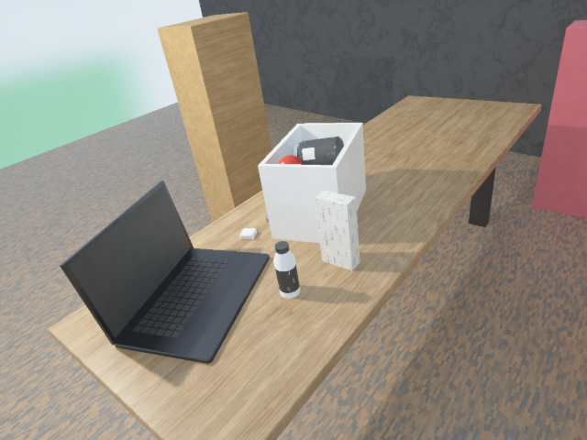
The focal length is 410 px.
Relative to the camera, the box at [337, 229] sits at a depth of 92.5 centimeters.
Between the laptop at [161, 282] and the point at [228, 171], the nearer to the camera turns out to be the laptop at [161, 282].
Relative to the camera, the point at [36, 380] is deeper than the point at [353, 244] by 88.7 centimeters.
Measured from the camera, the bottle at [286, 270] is 87.5 centimeters away.
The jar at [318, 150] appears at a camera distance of 109.7 centimeters.
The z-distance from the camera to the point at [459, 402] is 146.9 centimeters.
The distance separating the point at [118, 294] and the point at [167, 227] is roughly 21.6 centimeters.
